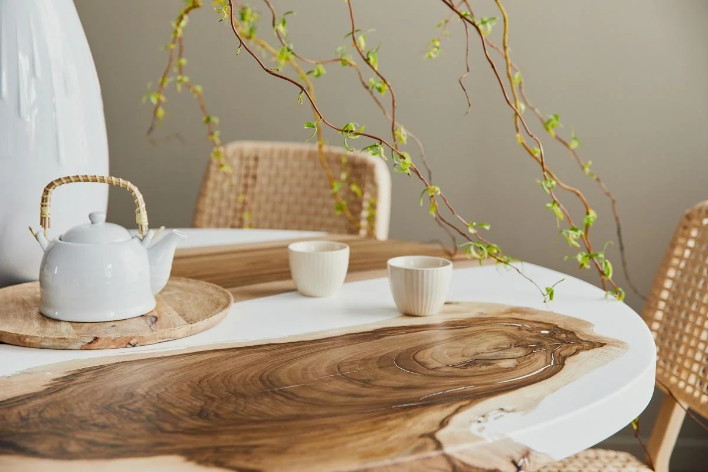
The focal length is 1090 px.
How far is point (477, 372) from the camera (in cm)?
123.7
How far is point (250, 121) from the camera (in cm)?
288.2
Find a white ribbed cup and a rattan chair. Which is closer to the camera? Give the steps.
White ribbed cup: pixel (419, 284), depth ≈ 141.8 cm
Rattan chair: pixel (293, 190), depth ≈ 248.3 cm
Comparison: 141.8 < 248.3
Answer: white ribbed cup
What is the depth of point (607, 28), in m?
2.673
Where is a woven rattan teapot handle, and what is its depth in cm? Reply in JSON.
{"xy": [92, 178], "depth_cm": 140.6}
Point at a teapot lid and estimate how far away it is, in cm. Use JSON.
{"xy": [96, 231], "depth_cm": 137.6}
